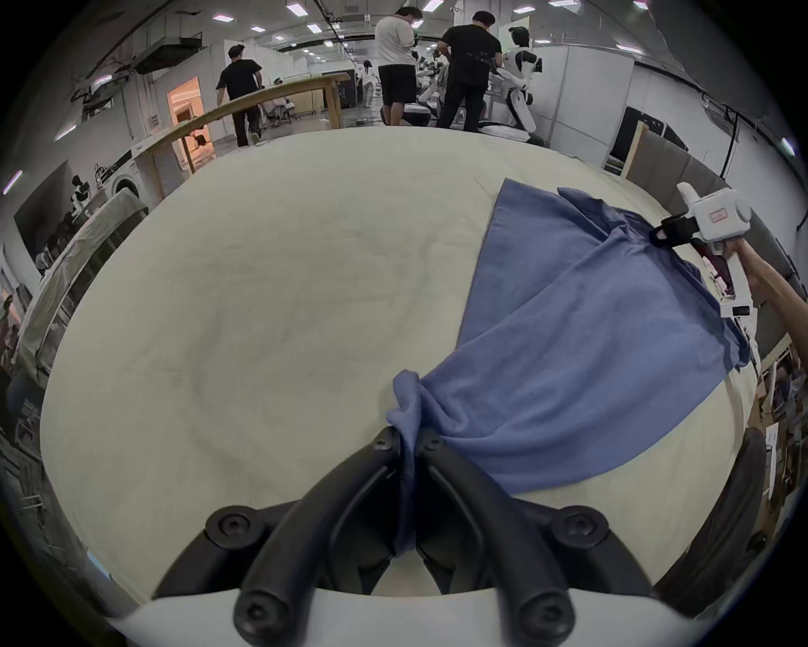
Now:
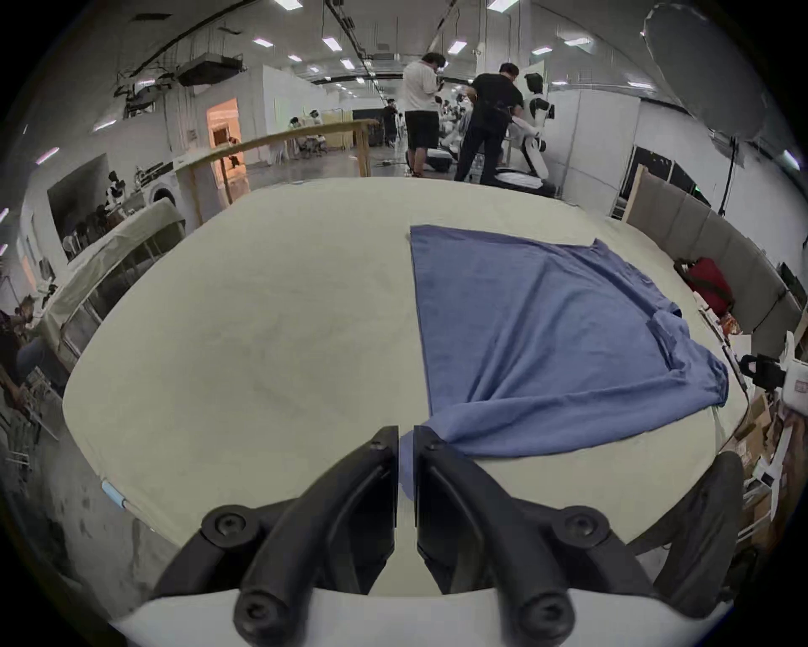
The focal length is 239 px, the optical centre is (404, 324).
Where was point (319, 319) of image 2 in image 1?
[276, 309]
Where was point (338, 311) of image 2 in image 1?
[303, 293]
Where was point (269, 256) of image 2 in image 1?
[217, 227]
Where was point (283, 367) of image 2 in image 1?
[226, 400]
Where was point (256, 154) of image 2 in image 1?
[222, 127]
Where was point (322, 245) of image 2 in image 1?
[284, 202]
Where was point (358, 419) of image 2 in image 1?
hidden
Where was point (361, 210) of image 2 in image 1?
[334, 159]
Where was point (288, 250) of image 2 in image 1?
[240, 215]
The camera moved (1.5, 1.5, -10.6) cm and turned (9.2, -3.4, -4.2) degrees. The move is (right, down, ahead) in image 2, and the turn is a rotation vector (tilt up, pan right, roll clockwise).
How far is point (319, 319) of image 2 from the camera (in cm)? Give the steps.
Match in image 1: (276, 309)
Lens distortion: too large to triangulate
Depth ≈ 28.1 cm
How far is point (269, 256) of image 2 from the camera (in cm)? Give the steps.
Match in image 1: (217, 227)
Lens distortion: too large to triangulate
Depth ≈ 40.0 cm
